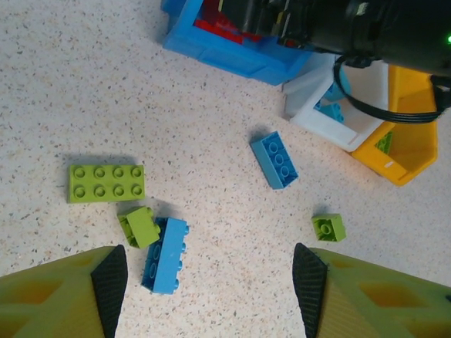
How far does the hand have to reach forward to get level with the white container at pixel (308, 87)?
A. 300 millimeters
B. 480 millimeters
A
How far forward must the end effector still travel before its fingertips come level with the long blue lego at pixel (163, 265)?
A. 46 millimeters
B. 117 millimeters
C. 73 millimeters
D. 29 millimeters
B
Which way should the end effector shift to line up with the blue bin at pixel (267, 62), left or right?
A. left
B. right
B
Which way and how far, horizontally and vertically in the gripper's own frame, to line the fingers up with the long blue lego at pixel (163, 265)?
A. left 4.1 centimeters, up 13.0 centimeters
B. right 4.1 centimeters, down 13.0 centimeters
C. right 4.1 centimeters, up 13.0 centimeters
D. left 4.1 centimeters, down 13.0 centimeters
D
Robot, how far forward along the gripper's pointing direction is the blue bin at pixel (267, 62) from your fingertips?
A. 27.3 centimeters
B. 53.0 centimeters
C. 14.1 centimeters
A
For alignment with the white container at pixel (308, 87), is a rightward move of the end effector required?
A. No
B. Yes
B
